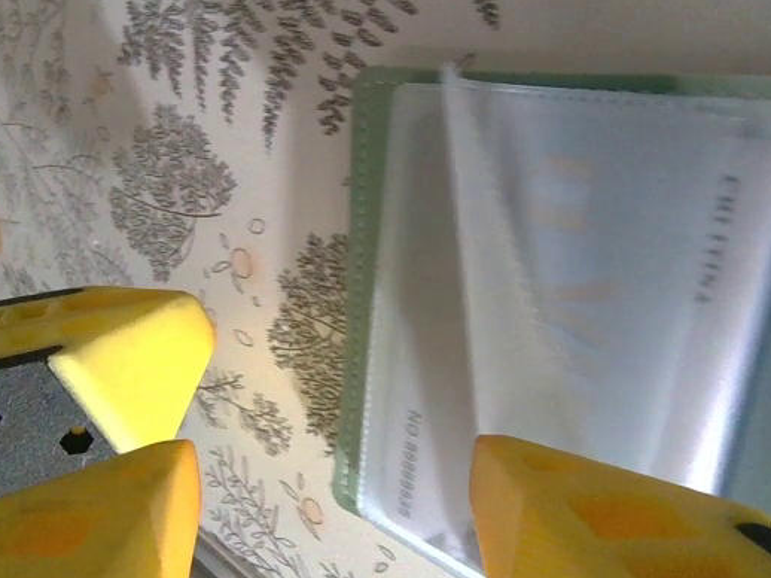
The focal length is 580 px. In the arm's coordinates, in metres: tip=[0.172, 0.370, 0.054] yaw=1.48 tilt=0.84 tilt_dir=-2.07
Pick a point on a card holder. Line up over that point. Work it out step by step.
Card holder: at (374, 262)
Going straight down, the gripper lands at: (470, 398)
Offset right in the image ≈ -0.025 m
Offset up in the image ≈ 0.027 m
Image right, in the arm's axes = (cos(yaw), sin(yaw)) = (cos(1.48), sin(1.48)) = (0.091, 0.996)
Image up, in the arm's axes = (-sin(yaw), cos(yaw)) = (-0.996, 0.091)
Move = offset right * image right + offset up * image up = -0.025 * (0.091, 0.996) + 0.027 * (-0.996, 0.091) = (-0.029, -0.022) m
New position = tip + move = (0.172, 0.370) + (-0.029, -0.022) = (0.143, 0.348) m
Distance to move = sqrt((-0.029)^2 + (-0.022)^2) = 0.036 m
Lined up to begin with (within 0.02 m)? 0.036 >= 0.02, so no
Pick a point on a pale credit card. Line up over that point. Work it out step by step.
Pale credit card: at (564, 277)
Going straight down, the gripper lands at: (470, 398)
Offset right in the image ≈ 0.023 m
Offset up in the image ≈ 0.030 m
Image right, in the arm's axes = (cos(yaw), sin(yaw)) = (cos(1.48), sin(1.48)) = (0.091, 0.996)
Image up, in the arm's axes = (-sin(yaw), cos(yaw)) = (-0.996, 0.091)
Move = offset right * image right + offset up * image up = 0.023 * (0.091, 0.996) + 0.030 * (-0.996, 0.091) = (-0.028, 0.026) m
New position = tip + move = (0.172, 0.370) + (-0.028, 0.026) = (0.144, 0.396) m
Distance to move = sqrt((-0.028)^2 + 0.026^2) = 0.038 m
Lined up to begin with (within 0.02 m)? 0.038 >= 0.02, so no
